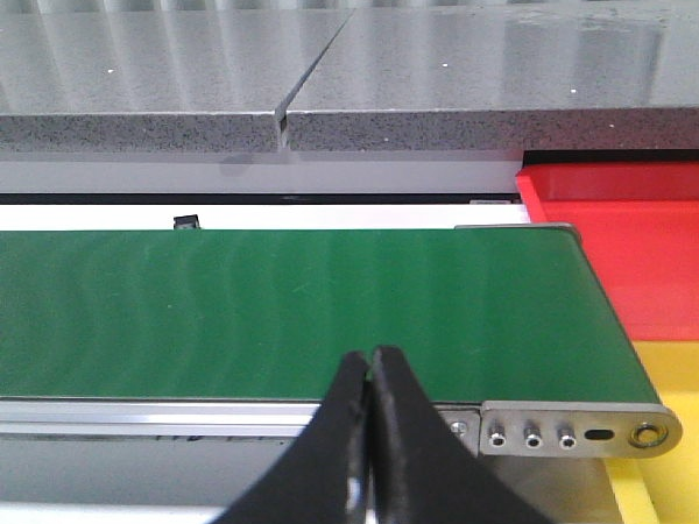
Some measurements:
Is the green conveyor belt on the gripper's line, within 40 millimeters? (yes/no) no
Along the approach axis only, how far from the fingertips to the green conveyor belt? Tell me briefly. 165 millimeters or so.
The yellow tray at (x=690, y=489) — how much sideways and how much up or down to line up? Answer in a sentence. I'd say 150 millimeters to the right and 139 millimeters down.
how much further does the gripper need to advance to be level with the yellow tray
Tell me briefly. Still 120 millimeters.
